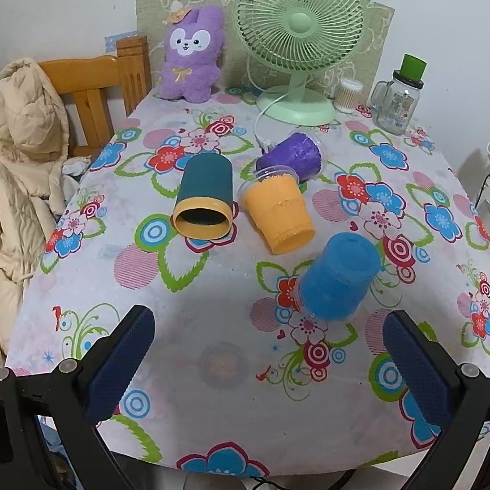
Drag the green lid at [412, 66] horizontally toward the nearest side edge of the frame. Which of its sides is at the front, right or left? right
In the picture, is moving to the green lid at [412, 66] from the centre a move towards or away from the right edge? towards
In a top-to-bottom list of what's in the photo, would the green lid at [412, 66] be placed after the orange cup at [272, 200]? no
Suppose one were moved onto the camera's line of sight to the other, both keeping their distances. Which of the green lid at [412, 66] or the orange cup at [272, 200] would do the blocking? the orange cup
